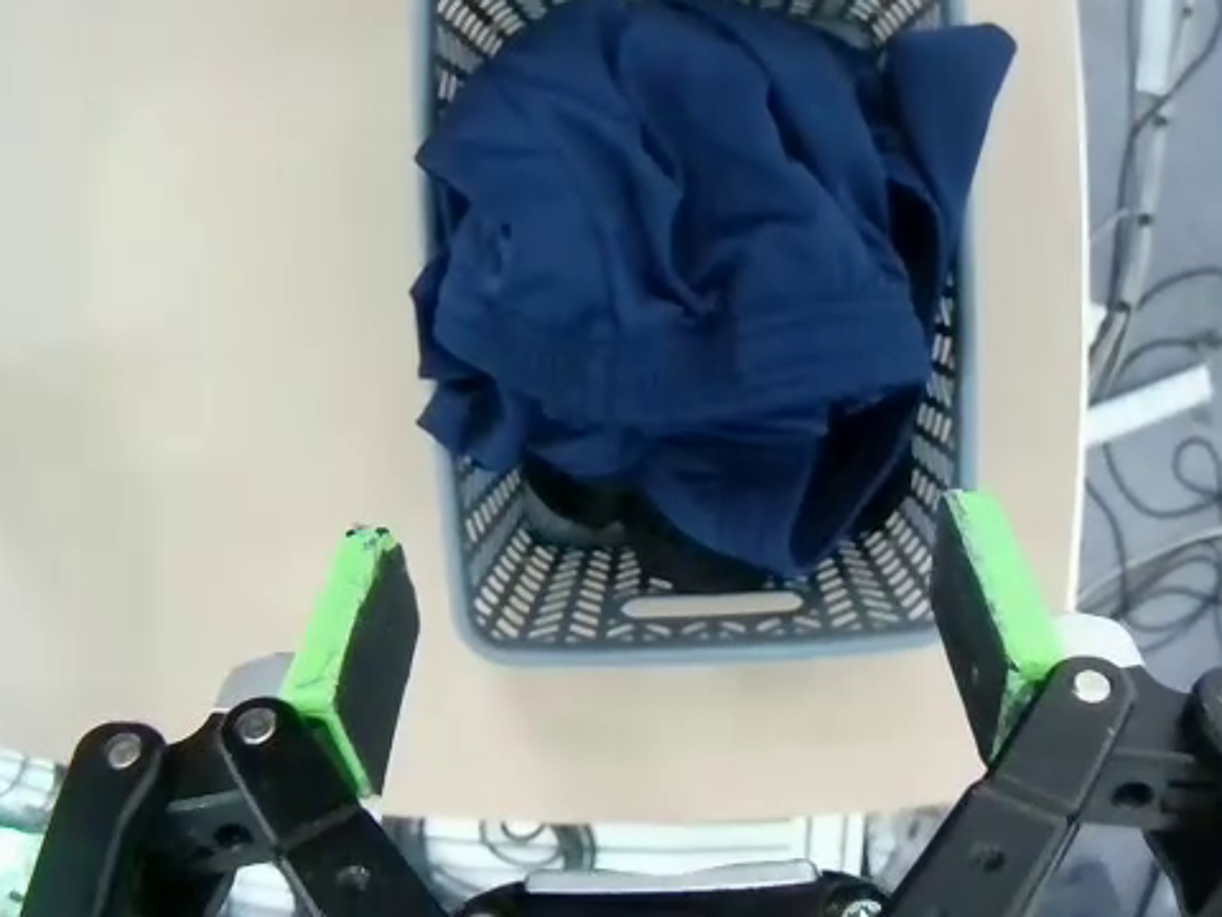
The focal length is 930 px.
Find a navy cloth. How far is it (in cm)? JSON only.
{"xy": [701, 197], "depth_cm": 31.2}
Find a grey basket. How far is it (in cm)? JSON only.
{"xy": [535, 599], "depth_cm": 43.0}
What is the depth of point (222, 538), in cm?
50.2
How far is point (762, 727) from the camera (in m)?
0.514
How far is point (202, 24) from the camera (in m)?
0.469
